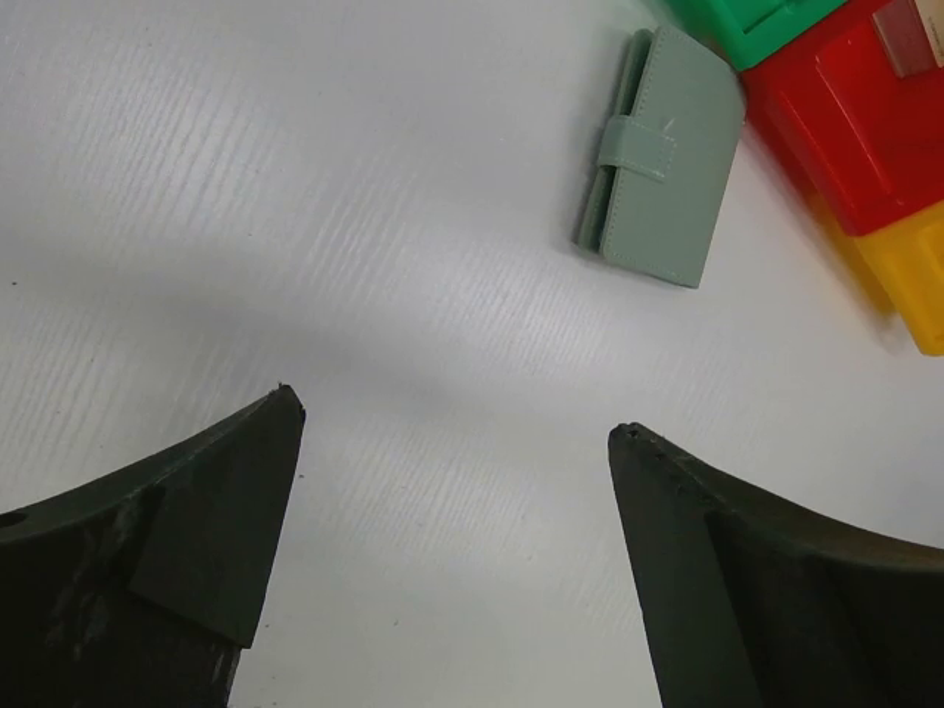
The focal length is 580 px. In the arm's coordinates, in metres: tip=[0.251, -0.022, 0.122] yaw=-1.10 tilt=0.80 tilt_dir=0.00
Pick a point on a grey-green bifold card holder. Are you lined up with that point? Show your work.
Grey-green bifold card holder: pixel (673, 132)
Going straight down, the gripper lands at: (352, 364)
Gap right in the image ≈ 0.145 m
Gap up in the image ≈ 0.102 m
Image right, in the arm's axes = (cos(yaw), sin(yaw)) = (cos(-1.10), sin(-1.10)) = (0.454, -0.891)
Image up, in the arm's axes = (-sin(yaw), cos(yaw)) = (0.891, 0.454)
Move = gap right × image right + gap up × image up = 0.145 × (0.454, -0.891) + 0.102 × (0.891, 0.454) = (0.157, -0.083) m
New position = tip + move = (0.251, -0.022) + (0.157, -0.083) = (0.408, -0.105) m
Distance to move = √(0.157² + (-0.083)²) = 0.178 m
Lined up (within 0.02 m)? 0.178 ≥ 0.02, so no
